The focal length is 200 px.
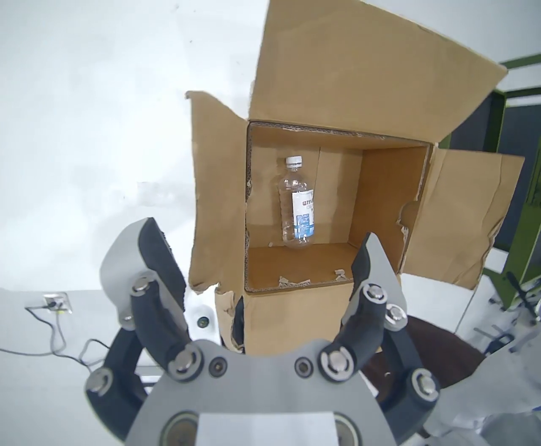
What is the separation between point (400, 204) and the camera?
0.367m

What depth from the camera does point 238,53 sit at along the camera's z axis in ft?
1.109

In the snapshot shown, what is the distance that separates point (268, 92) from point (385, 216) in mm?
332

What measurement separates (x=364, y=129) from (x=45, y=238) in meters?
0.558

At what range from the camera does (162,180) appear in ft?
1.207

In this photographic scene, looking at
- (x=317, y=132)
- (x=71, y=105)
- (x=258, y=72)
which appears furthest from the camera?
(x=71, y=105)

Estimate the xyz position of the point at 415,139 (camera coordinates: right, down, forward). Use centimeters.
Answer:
(22.7, -12.8, 28.9)

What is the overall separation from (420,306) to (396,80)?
86.25 inches

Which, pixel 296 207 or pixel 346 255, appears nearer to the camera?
pixel 296 207

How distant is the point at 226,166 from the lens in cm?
17.5

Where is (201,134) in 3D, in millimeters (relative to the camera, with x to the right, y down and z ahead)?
(-40, -59, 131)

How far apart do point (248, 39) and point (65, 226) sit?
0.468 m

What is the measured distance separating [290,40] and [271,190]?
27.2 centimetres

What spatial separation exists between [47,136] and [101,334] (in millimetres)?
1174

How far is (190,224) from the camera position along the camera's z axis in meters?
0.405

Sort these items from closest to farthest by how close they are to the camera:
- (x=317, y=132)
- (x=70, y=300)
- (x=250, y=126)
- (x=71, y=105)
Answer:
(x=250, y=126) < (x=317, y=132) < (x=71, y=105) < (x=70, y=300)

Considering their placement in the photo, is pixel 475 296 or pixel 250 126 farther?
pixel 475 296

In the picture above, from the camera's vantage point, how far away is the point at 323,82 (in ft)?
0.657

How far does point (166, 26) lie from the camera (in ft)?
0.985

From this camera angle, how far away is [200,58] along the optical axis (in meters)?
0.326

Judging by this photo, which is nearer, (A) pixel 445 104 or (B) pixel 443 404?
(A) pixel 445 104

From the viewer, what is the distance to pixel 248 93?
362 mm

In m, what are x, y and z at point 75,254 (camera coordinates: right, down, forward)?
(-0.357, 0.057, 0.363)
